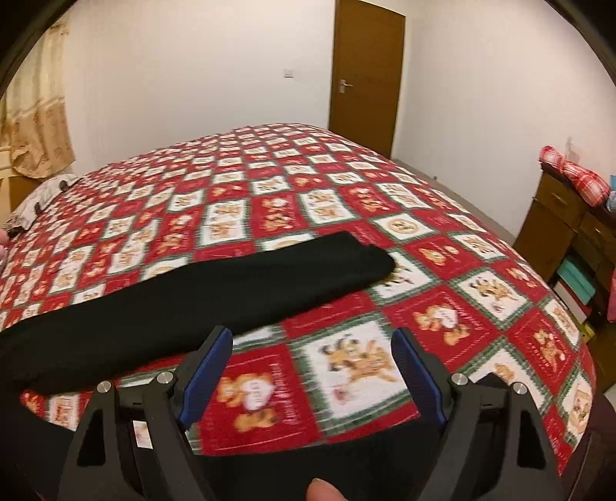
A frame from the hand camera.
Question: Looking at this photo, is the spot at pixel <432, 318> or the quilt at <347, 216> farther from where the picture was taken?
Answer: The quilt at <347, 216>.

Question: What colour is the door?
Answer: Brown

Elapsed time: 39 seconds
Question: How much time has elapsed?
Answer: 39 seconds

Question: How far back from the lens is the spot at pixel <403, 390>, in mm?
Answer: 156 millimeters.

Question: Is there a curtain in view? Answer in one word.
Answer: Yes

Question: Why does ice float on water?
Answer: Ice floats because it is less dense than liquid water.

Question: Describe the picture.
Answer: A gripper is in front of a bed with a red and white patterned cover and a long black cloth lying across it, in a room with white walls, a door and a wooden cabinet.

